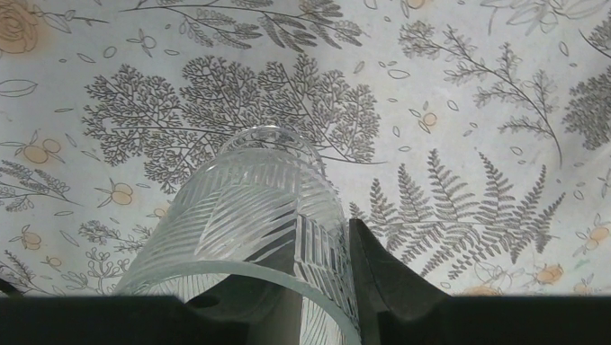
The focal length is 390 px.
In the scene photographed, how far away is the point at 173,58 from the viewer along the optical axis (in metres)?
0.20

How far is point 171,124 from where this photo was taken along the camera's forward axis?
0.21 m

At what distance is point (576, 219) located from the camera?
0.799ft

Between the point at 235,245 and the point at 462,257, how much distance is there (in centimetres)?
20.9

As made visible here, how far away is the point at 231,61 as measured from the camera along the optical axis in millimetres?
195

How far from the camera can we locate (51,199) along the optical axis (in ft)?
0.76

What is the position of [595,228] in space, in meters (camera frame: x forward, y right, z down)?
(0.248, 0.198, 0.038)

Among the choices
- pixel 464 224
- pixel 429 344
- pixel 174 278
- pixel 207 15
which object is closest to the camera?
pixel 429 344

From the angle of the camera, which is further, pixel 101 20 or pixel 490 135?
pixel 490 135

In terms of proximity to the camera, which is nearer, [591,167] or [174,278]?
[174,278]

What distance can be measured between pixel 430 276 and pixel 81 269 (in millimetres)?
233

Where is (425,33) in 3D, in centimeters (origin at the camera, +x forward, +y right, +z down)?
(18.9, 6.0, -6.9)

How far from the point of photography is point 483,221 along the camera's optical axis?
243mm

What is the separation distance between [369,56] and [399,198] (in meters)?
0.09

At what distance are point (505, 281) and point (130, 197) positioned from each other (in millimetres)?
258

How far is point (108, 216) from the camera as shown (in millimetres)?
239

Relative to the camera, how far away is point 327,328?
0.396 feet

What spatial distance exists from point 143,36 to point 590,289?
0.34 m

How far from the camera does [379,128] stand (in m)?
0.21

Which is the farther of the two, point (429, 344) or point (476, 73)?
point (476, 73)

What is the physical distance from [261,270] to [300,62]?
13.0cm

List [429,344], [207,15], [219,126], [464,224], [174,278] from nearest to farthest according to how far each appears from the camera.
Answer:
[429,344]
[174,278]
[207,15]
[219,126]
[464,224]

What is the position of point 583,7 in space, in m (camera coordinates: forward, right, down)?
(0.182, 0.139, -0.083)
